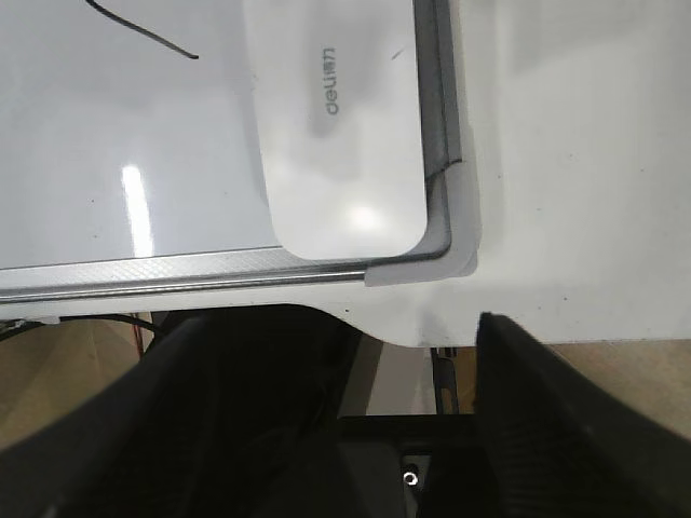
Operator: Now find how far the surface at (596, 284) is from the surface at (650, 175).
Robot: roughly 4.8 centimetres
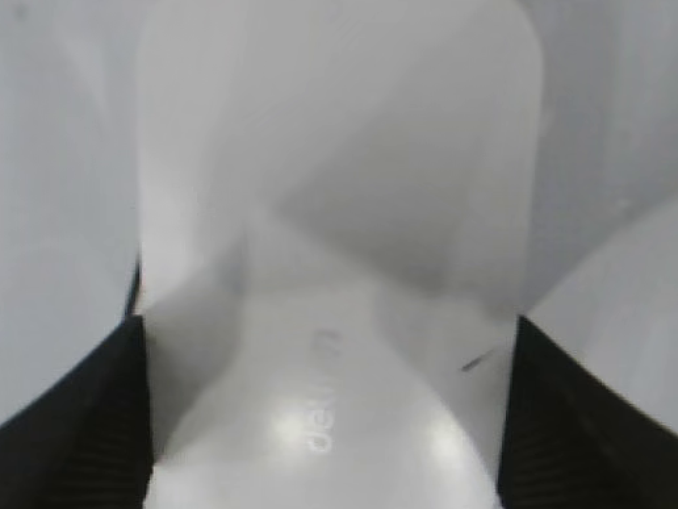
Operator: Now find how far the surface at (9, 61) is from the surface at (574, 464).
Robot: roughly 11.1 centimetres
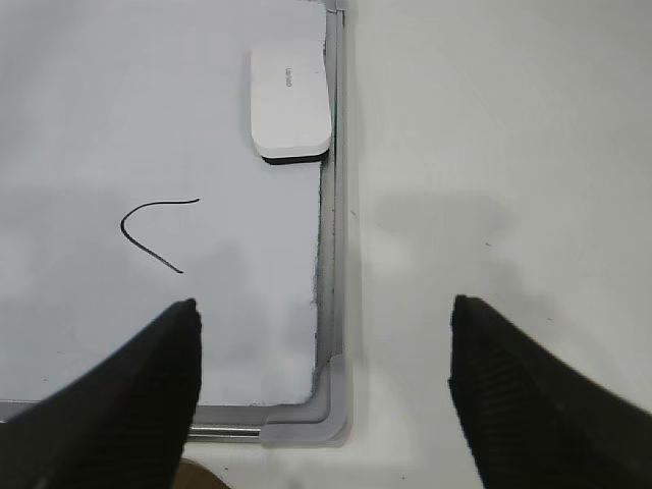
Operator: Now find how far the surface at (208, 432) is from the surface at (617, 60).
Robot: roughly 47.2 centimetres
